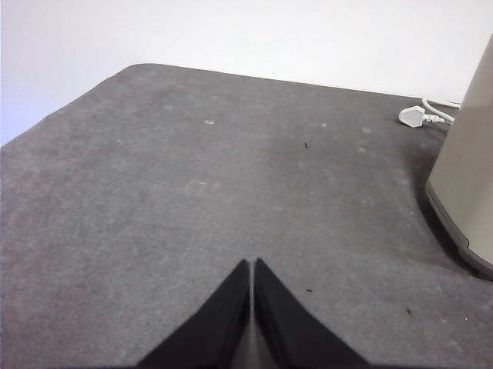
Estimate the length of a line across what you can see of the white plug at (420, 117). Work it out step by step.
Real size ≈ 3.1 cm
Endpoints: (418, 105), (422, 124)
Apparent size = √((422 - 418)² + (124 - 105)²) = 19 px
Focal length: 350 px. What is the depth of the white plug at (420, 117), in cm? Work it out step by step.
Distance = focal length · real size / apparent size = 350 · 3.1 / 19 = 57.1 cm
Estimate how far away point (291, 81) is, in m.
0.724
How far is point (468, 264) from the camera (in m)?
0.309
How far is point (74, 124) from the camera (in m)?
0.466
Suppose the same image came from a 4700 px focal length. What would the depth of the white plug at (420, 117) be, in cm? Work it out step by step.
Distance = focal length · real size / apparent size = 4700 · 3.1 / 19 = 766.8 cm
